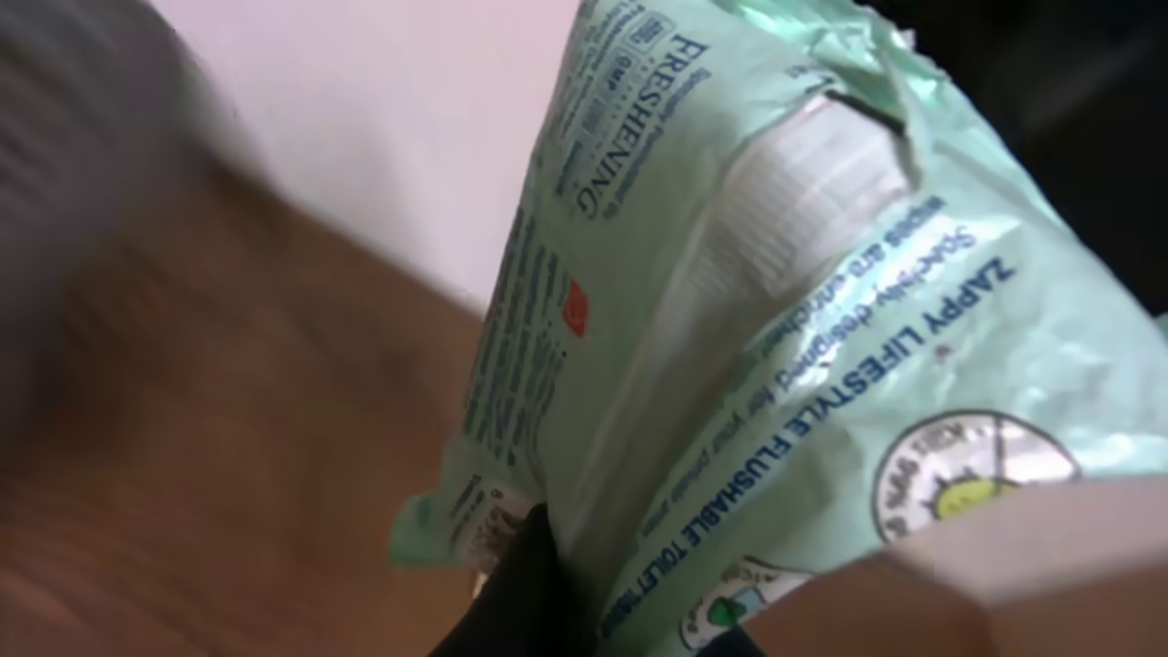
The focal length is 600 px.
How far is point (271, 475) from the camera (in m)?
0.42
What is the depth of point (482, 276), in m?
0.59
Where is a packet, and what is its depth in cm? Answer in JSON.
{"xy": [816, 347], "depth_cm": 5.7}
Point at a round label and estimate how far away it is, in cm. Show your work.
Location: (971, 455)
Opposite edges: (874, 491), (1044, 434)
Apparent span = sqrt((1044 - 874)^2 + (491 - 434)^2) = 179 px
Real span: about 1.6 cm
Distance = focal length * real span / apparent span = 600 * 1.6 / 179 = 5.4 cm
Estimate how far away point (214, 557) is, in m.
0.38
